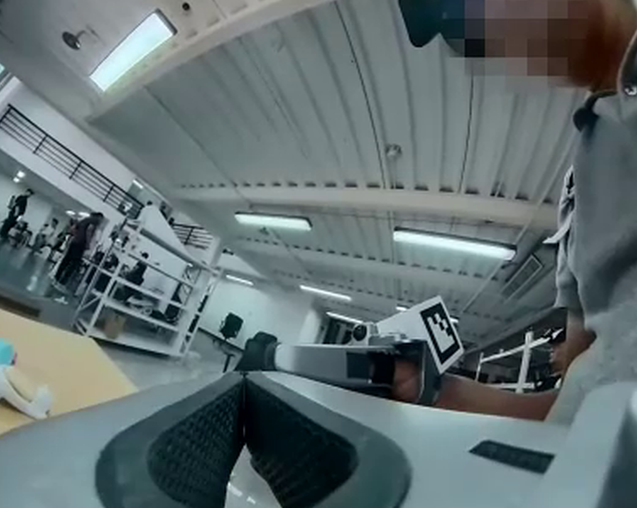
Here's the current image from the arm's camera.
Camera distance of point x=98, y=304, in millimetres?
2545 mm
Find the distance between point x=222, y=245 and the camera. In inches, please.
185 in
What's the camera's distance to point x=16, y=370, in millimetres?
271 mm
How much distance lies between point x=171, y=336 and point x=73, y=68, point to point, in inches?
188 in
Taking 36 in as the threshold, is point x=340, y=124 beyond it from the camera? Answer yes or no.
yes
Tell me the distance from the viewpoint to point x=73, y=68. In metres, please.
1.57 m
